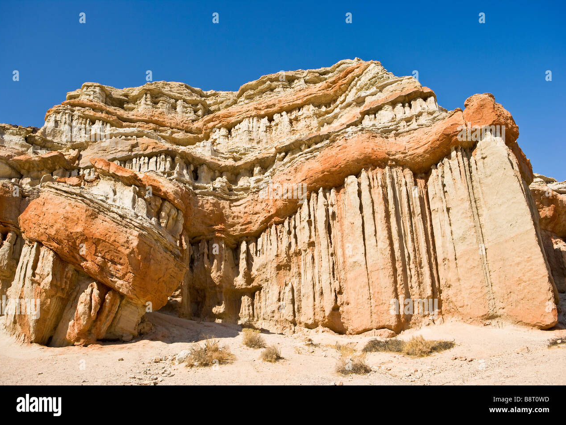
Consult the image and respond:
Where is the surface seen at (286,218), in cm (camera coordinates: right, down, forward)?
(20, 31, 2263)

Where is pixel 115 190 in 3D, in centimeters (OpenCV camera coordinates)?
(-784, -103, 1896)

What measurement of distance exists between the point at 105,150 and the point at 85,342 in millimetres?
19307

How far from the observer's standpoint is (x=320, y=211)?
66.5 ft

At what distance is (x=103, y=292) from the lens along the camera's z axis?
14.8m

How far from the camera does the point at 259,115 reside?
3784cm

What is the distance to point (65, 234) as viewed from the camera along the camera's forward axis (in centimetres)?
1474

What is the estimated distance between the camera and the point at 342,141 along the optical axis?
816 inches

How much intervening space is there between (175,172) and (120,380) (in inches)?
643

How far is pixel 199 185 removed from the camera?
24872mm

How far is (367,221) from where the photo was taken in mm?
18034

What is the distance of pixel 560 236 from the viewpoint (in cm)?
2446

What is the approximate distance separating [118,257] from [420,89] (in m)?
19.2

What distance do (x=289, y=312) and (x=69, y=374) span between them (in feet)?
35.4

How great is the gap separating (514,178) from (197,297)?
1652 cm

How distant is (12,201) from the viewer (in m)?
23.5

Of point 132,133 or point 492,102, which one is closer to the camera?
point 492,102

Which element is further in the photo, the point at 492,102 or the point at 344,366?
the point at 492,102

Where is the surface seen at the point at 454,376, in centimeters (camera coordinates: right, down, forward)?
(429, 409, 1016)

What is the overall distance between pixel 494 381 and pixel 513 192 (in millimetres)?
8981

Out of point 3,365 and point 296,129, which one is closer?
point 3,365

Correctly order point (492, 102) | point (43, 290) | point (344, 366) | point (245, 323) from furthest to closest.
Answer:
point (245, 323)
point (492, 102)
point (43, 290)
point (344, 366)
